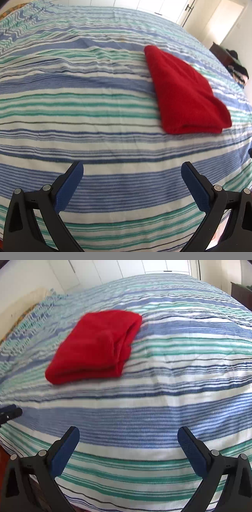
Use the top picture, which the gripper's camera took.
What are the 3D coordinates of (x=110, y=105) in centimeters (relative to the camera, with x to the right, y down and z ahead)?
(-2.8, -3.5, 20.6)

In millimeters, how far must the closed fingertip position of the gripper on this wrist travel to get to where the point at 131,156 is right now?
41

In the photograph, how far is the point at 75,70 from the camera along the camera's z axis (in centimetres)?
23.3

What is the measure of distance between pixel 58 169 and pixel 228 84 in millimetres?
739

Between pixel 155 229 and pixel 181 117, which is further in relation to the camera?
pixel 181 117

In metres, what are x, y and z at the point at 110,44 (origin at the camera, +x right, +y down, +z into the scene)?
(-0.053, -0.265, 0.321)

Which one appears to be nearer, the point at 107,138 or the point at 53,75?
the point at 107,138

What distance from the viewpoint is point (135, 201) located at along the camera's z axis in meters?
0.140

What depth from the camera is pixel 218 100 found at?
223mm

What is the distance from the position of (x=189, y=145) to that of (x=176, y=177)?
70 mm

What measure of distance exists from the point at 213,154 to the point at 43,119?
33.4 centimetres

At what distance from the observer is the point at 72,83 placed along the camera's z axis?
21.5 centimetres

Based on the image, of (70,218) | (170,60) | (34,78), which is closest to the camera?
(70,218)

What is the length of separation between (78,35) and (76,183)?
467 mm

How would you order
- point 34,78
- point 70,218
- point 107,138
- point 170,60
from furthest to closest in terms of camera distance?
point 170,60 → point 34,78 → point 107,138 → point 70,218

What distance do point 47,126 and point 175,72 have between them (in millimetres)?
293

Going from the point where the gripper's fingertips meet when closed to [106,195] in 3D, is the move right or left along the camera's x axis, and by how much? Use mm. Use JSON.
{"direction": "left", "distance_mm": 33}

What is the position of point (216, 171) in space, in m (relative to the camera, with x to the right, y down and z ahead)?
(0.186, 0.094, 0.182)

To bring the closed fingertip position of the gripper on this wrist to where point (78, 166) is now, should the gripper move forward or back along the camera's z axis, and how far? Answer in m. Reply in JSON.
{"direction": "back", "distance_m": 0.032}

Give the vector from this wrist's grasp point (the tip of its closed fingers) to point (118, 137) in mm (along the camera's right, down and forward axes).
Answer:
(-17, -19, 51)

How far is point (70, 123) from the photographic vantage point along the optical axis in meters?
0.175

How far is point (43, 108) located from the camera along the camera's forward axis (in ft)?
0.576

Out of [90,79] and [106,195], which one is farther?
[90,79]

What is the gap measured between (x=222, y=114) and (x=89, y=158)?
0.978ft

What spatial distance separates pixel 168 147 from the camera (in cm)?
19.0

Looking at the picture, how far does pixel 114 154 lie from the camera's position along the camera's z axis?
6.59 inches

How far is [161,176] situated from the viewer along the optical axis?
16.4cm
